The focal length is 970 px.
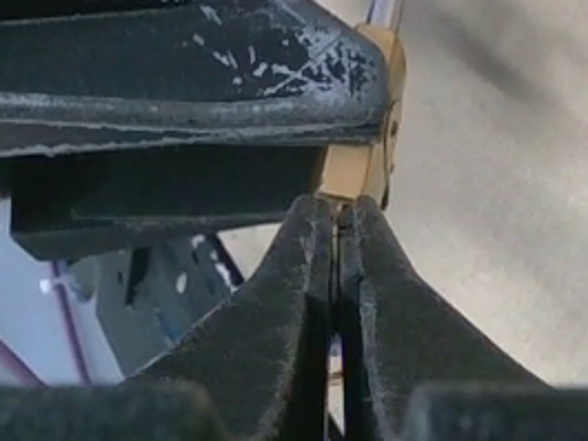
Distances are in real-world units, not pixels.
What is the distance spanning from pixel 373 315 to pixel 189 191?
10.5cm

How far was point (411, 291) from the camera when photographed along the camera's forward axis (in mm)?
104

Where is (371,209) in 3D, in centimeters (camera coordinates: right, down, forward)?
(1.1, -0.2, 13.7)

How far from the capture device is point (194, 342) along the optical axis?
9.2 cm

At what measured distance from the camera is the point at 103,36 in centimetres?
15.5

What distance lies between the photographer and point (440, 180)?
0.25m

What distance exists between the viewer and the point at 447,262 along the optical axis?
24.9 centimetres

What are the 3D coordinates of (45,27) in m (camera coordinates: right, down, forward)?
(-0.040, -0.031, 0.156)

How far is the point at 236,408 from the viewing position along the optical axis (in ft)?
0.24

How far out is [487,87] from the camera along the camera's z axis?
223 mm

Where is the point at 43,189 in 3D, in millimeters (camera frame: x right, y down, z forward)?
(-51, -7, 201)

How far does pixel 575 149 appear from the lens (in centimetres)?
20.0

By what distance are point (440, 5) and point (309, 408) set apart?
178 mm

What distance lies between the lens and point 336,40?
15.2 cm
